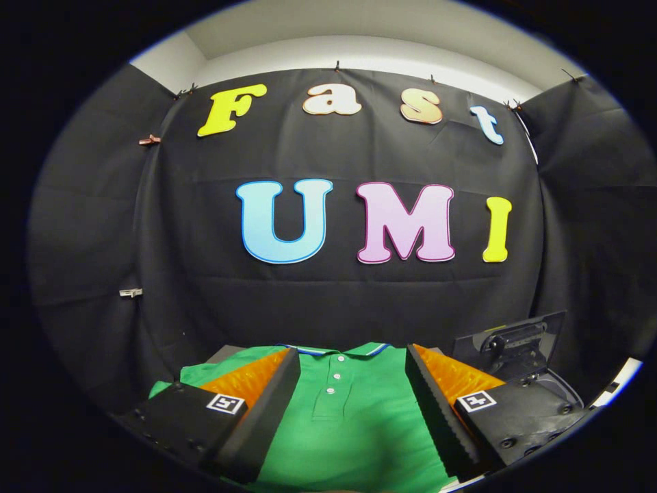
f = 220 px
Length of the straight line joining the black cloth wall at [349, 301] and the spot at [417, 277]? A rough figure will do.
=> about 28 cm
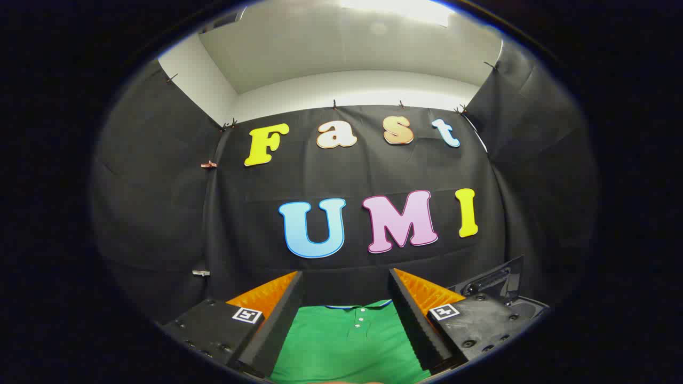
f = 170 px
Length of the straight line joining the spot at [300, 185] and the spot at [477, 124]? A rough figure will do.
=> about 151 cm
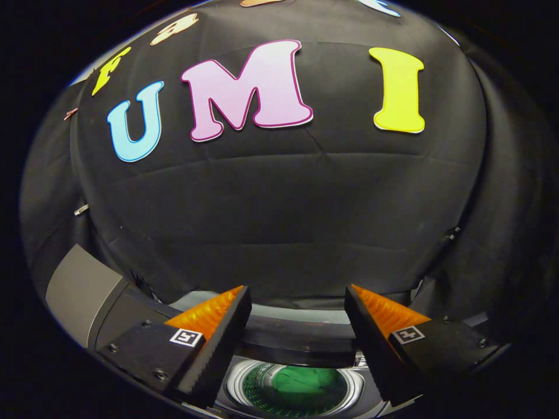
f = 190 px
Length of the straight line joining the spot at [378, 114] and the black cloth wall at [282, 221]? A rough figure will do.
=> about 47 cm
